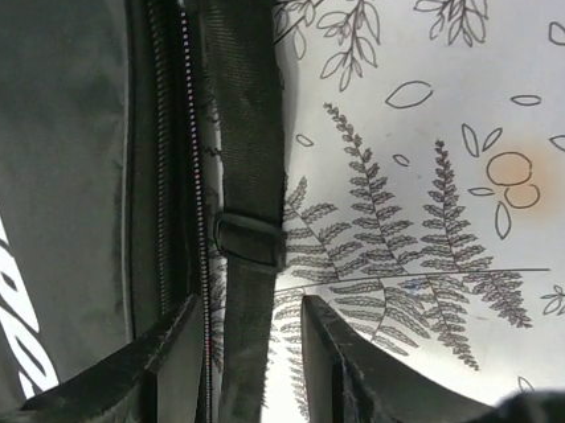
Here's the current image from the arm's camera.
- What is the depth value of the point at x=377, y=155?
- ~0.128 meters
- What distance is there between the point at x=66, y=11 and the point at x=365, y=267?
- ~0.098 meters
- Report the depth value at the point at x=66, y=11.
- ~0.119 meters
